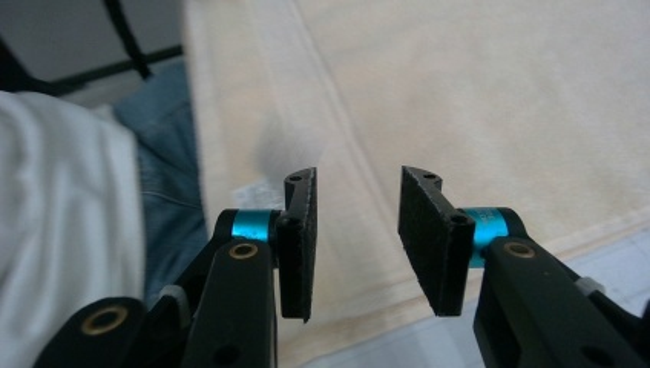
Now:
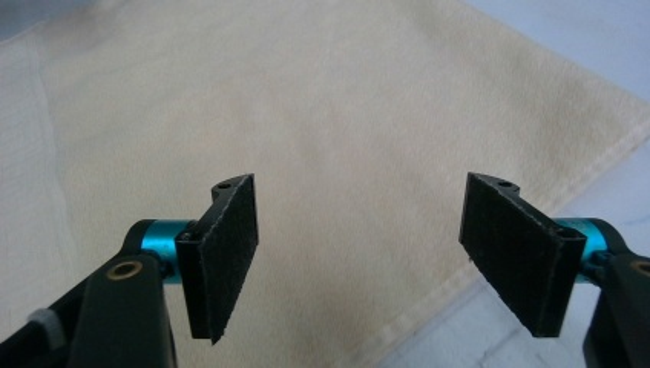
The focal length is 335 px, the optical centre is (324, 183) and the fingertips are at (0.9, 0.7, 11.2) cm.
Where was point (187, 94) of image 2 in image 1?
[422, 29]
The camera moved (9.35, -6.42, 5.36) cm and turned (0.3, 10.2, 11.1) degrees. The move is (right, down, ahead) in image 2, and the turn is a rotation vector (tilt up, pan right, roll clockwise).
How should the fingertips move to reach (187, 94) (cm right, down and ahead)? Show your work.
In image 1: (422, 29)
Lens distortion: small
Corrected for the turn = (422, 29) rotated by (-0.3, -10.2, -11.1) degrees = (330, 25)
Parallax in x = 330 - 187 = 143 px
Pixels from centre = 330 - 324 = 6 px
Depth = (focal length * move right - pixels from centre * move ahead) / parallax = (335 * 9.35 - 6 * 5.36) / 143 = (3132.25 - 32.16) / 143 = 3100.09 / 143 = 21.7 cm
Right of the camera = (x - centre x) * depth / focal length = (187 - 324) * 21.7 / 335 = -8.9 cm
Down from the camera = (y - centre y) * depth / focal length = (94 - 183) * 21.7 / 335 = -5.8 cm
From the fingertips = (right, down, depth) - fingertips = (-8.9, -5.8, 21.7) - (0.9, 0.7, 11.2) = (-9.8, -6.5, 10.5) cm
Would closing now pinch that exact spot? no
